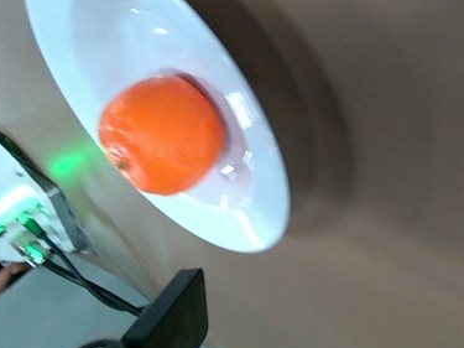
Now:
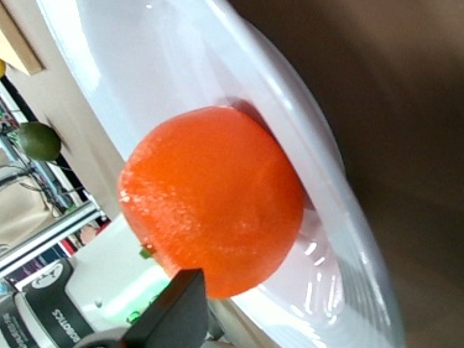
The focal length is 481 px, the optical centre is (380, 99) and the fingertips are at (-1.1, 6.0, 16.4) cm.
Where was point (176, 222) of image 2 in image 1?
[152, 149]
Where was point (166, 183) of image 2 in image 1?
[146, 125]
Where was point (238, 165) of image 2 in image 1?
[190, 117]
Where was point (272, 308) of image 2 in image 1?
[190, 208]
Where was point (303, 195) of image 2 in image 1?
[226, 137]
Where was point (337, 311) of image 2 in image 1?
[245, 207]
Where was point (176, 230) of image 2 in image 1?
[152, 154]
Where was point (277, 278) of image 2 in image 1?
[202, 189]
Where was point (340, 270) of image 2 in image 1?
[251, 181]
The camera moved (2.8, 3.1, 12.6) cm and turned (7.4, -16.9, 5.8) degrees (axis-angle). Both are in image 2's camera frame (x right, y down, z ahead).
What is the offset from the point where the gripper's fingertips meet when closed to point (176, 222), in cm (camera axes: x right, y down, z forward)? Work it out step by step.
In image 1: (152, 149)
Lens distortion: small
Corrected for the turn = (152, 149) rotated by (-7.4, 16.9, -5.8) degrees = (314, 221)
Shift in x = 314 − 176 = 138 px
Pixels from centre = 314 − 380 = -66 px
Depth = (focal length × move right − pixels from centre × move ahead) ÷ shift = (481 × 2.8 − (-66) × 12.6) ÷ 138 = (1346.8 − (-831.6)) ÷ 138 = 2178.4 ÷ 138 = 15.8 cm
Right of the camera = (x − centre x) × depth ÷ focal length = (176 − 380) × 15.8 ÷ 481 = -6.7 cm
Down from the camera = (y − centre y) × depth ÷ focal length = (222 − 99) × 15.8 ÷ 481 = 4.0 cm
From the fingertips = (right, down, depth) − fingertips = (-6.7, 4.0, 15.8) − (-1.1, 6.0, 16.4) = (-5.6, -2.0, -0.6) cm
Would the fingertips close on that exact spot? no
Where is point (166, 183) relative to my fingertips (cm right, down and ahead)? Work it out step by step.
In image 1: (146, 125)
Lens distortion: small
Corrected for the turn = (146, 125) rotated by (-7.4, 16.9, -5.8) degrees = (307, 198)
Shift in x = 307 − 166 = 141 px
Pixels from centre = 307 − 380 = -73 px
Depth = (focal length × move right − pixels from centre × move ahead) ÷ shift = (481 × 2.8 − (-73) × 12.6) ÷ 141 = (1346.8 − (-919.8)) ÷ 141 = 2266.6 ÷ 141 = 16.1 cm
Right of the camera = (x − centre x) × depth ÷ focal length = (166 − 380) × 16.1 ÷ 481 = -7.2 cm
Down from the camera = (y − centre y) × depth ÷ focal length = (183 − 99) × 16.1 ÷ 481 = 2.8 cm
From the fingertips = (right, down, depth) − fingertips = (-7.2, 2.8, 16.1) − (-1.1, 6.0, 16.4) = (-6.1, -3.2, -0.3) cm
Would the fingertips close on that exact spot? no
